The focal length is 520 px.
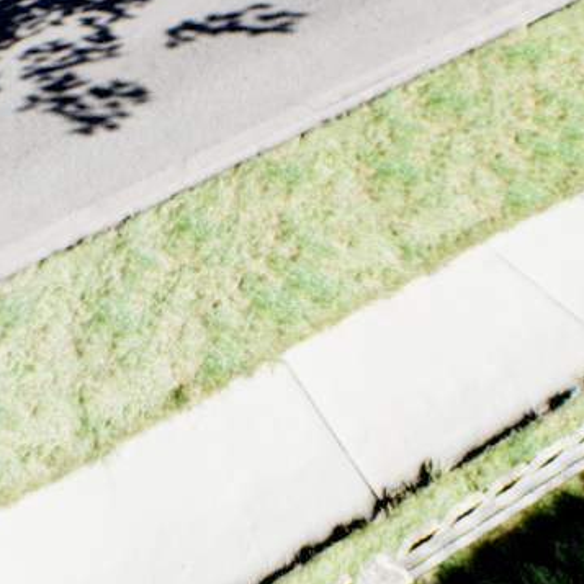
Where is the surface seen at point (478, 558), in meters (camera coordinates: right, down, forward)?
(0.99, 1.45, 2.99)

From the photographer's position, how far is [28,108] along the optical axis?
5.91 meters

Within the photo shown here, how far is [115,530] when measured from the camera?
9.93ft

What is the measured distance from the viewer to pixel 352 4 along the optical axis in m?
6.56

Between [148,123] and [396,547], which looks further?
[148,123]

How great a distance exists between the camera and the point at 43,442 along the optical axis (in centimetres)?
336

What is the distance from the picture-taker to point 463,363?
3.57 m

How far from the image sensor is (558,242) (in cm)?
410

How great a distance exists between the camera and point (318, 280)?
4.02 metres

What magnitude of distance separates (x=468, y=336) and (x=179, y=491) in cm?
215

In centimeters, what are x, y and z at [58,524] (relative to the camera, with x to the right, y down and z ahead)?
(-146, 145, 306)

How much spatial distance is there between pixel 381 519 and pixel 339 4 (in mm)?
5972

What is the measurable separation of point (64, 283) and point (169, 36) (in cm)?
398

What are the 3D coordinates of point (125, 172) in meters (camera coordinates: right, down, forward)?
(-1.70, -1.20, 5.11)

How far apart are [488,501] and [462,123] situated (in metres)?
3.71

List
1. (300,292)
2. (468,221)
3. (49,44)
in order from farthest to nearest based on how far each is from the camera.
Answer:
(49,44) → (468,221) → (300,292)

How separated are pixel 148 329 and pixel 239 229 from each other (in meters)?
1.16

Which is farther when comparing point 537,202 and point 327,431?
point 537,202

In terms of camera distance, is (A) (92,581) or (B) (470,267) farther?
(B) (470,267)

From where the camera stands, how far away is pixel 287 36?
6.28 metres

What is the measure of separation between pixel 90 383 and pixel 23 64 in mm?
5116

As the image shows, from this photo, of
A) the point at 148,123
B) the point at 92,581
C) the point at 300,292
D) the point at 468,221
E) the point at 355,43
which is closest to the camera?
the point at 92,581

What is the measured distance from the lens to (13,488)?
10.5 ft
